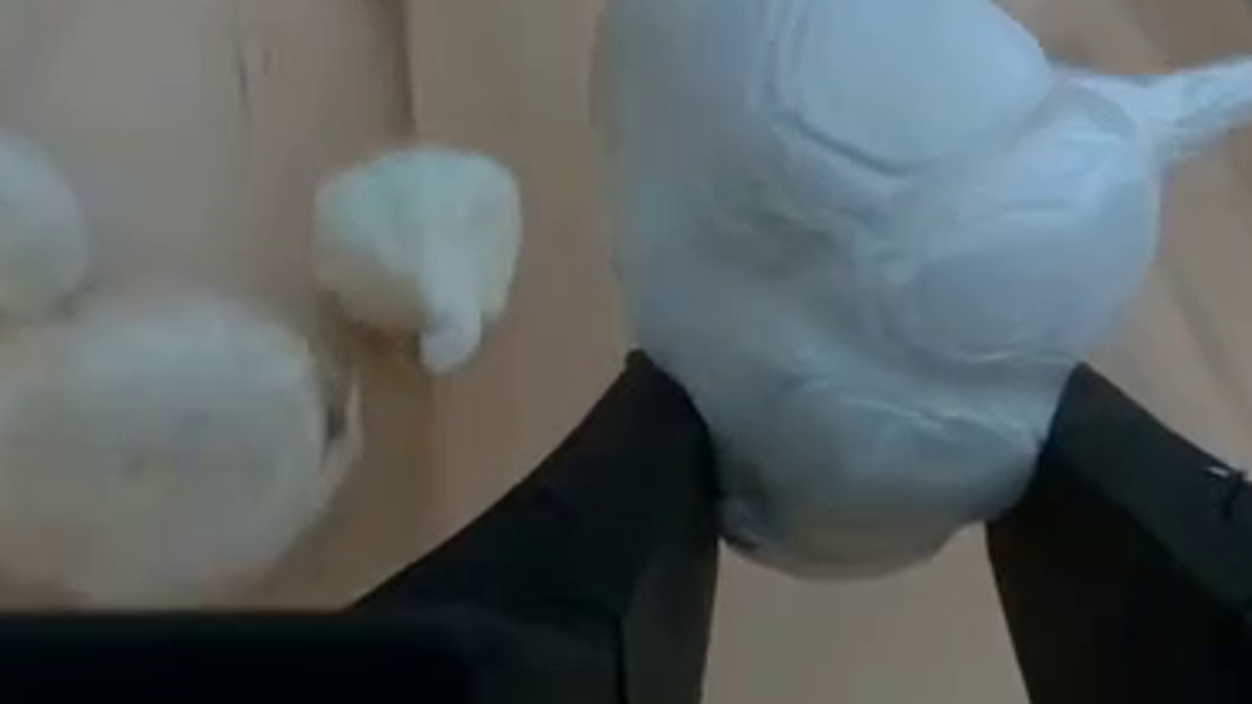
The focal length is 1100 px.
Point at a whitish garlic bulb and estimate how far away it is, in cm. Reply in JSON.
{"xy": [421, 211], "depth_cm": 17.2}
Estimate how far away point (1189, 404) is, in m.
0.226
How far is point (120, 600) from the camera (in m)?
0.128
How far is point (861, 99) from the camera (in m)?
0.077
